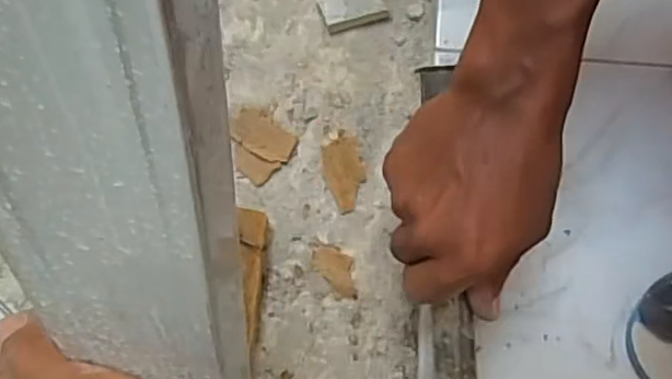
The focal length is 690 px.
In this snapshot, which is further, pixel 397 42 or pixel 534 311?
pixel 397 42

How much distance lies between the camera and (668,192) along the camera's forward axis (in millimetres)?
472

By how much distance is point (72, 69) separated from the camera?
14.9cm

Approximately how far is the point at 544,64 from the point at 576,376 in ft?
0.789

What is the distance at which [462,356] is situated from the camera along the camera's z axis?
369 millimetres

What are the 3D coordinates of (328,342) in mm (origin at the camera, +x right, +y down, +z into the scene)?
(-5, 103, 462)

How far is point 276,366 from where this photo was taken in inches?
18.06

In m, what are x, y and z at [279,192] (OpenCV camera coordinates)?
(-0.039, 0.002, 0.478)

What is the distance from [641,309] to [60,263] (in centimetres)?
36.0

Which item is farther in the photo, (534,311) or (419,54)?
(419,54)

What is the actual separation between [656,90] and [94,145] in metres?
0.423

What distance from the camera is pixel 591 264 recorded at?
0.461 meters

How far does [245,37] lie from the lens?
0.501 m

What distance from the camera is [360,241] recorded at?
476 millimetres

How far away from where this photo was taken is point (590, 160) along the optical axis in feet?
1.543

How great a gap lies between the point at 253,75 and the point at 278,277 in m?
0.146

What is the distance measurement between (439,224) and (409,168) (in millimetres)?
32

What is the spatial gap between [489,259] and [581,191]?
0.574 ft

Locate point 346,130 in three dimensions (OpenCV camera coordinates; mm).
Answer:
(7, -42, 488)

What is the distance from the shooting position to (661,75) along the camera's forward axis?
1.576 feet
